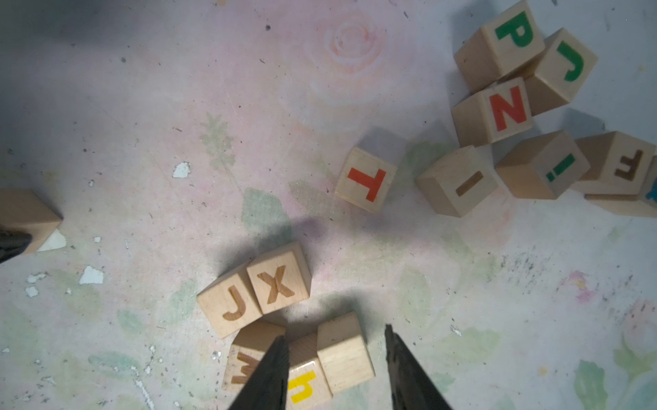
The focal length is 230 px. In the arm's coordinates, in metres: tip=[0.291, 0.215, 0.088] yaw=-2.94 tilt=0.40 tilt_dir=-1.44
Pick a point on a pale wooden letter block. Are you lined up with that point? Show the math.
Pale wooden letter block: pixel (254, 339)
Going straight down, the gripper lands at: (333, 277)
Error right in the picture ≈ -0.052 m
Error up in the picture ≈ -0.032 m
Picture right, in the arm's axes = (cos(yaw), sin(yaw)) = (cos(-2.94), sin(-2.94)) = (-0.980, -0.200)
Picture up, in the arm's axes = (-sin(yaw), cos(yaw)) = (0.200, -0.980)
Move = error right · picture right + error up · picture up = -0.052 · (-0.980, -0.200) + (-0.032) · (0.200, -0.980) = (0.045, 0.042) m
Goal = tip + move = (0.291, 0.215) + (0.045, 0.042) = (0.336, 0.257) m
Length of the move = √(0.045² + 0.042²) = 0.062 m
Lined up (within 0.02 m)? 0.062 ≥ 0.02, so no
